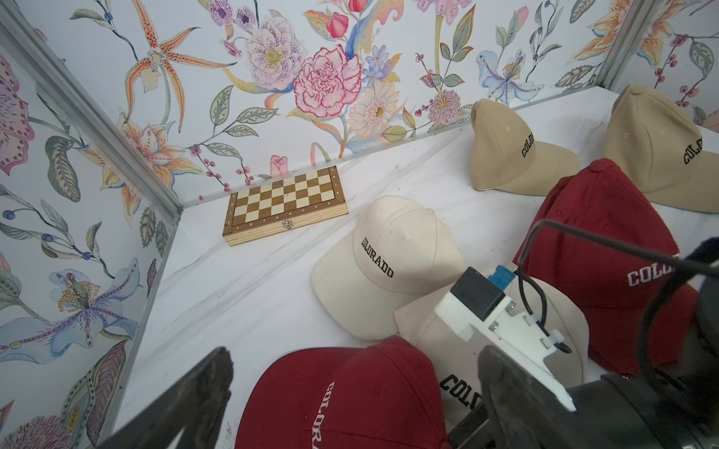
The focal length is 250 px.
[request] Sideways distance, fingertips to the red cap located at (348, 398)? Answer in a sentence.
[reply] For the fingers to line up with the red cap located at (348, 398), the hand should shift 0.3 inches left.
[request] up or down, end-effector frame, gripper line to the red cap located at (348, 398), how far
Answer in a sentence.
[reply] Aligning the fingers with the red cap located at (348, 398), as seen in the wrist camera, takes a vertical move of 6.1 inches down.
[request] How far ahead of the fingertips is the red cap located at (348, 398), measured along the gripper's pointing direction? Answer in a sentence.
[reply] Projected onto the approach axis, the distance from the fingertips to the red cap located at (348, 398) comes to 3.0 inches.
